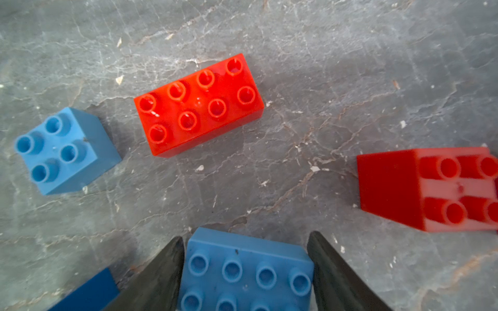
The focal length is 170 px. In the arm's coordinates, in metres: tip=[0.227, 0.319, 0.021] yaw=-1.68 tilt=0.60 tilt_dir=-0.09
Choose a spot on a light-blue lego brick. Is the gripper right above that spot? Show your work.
Light-blue lego brick: at (244, 273)
Spot straight below the gripper: (246, 250)
Error right in the picture ≈ -0.001 m
Error up in the picture ≈ -0.004 m
Picture right, in the arm's axes = (cos(yaw), sin(yaw)) = (cos(-1.68), sin(-1.68)) = (-0.109, -0.994)
Picture up, in the arm's axes = (-sin(yaw), cos(yaw)) = (0.994, -0.109)
Move = error right · picture right + error up · picture up = -0.001 · (-0.109, -0.994) + (-0.004) · (0.994, -0.109) = (-0.004, 0.001) m
Goal = tip + move = (0.227, 0.319) + (-0.004, 0.001) = (0.223, 0.320) m
Length of the move = √((-0.004)² + 0.001²) = 0.004 m
Lined up (within 0.02 m)? 0.004 < 0.02, so yes
